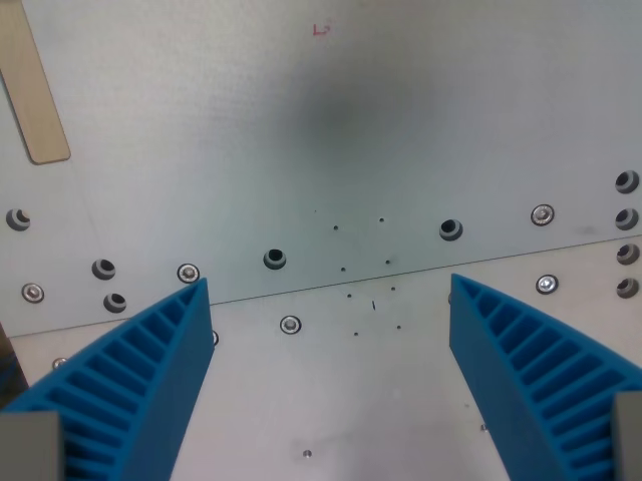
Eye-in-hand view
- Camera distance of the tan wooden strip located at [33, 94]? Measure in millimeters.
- About 426 mm from the camera.
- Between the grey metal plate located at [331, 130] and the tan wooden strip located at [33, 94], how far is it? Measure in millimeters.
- Approximately 209 mm.
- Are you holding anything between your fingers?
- No
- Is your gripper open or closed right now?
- Open
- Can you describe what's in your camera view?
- Two blue gripper fingers are held over a grey metal surface with holes and screws, and a flat tan strip lies near the upper left edge.
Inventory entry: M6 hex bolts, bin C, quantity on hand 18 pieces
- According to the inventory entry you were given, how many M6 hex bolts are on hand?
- 18 pieces
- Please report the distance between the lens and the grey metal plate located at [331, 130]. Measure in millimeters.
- Roughly 432 mm.
